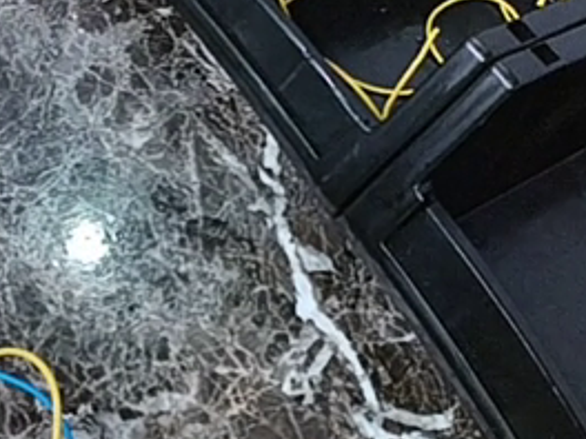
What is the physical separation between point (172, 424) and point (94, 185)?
86mm

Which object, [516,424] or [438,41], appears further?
[438,41]

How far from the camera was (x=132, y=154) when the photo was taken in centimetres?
25.9

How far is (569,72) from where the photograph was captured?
206mm

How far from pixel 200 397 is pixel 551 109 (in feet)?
0.450

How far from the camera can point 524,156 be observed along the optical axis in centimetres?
24.8

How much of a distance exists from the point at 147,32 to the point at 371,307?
137mm

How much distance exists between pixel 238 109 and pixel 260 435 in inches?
4.65

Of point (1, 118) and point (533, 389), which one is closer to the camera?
point (533, 389)

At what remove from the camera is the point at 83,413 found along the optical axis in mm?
212

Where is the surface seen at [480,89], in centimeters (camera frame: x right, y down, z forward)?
(5.0, -3.5, 19.6)

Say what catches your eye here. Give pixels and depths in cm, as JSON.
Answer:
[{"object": "small glare", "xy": [87, 240], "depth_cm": 24.0}]

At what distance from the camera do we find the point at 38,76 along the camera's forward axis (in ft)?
0.889

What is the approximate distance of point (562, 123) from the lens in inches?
9.45

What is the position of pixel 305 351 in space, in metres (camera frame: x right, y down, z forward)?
(0.004, 0.040, 0.232)

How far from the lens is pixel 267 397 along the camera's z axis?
22.3 centimetres

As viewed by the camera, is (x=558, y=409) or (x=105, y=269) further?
(x=105, y=269)

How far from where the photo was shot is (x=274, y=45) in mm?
238
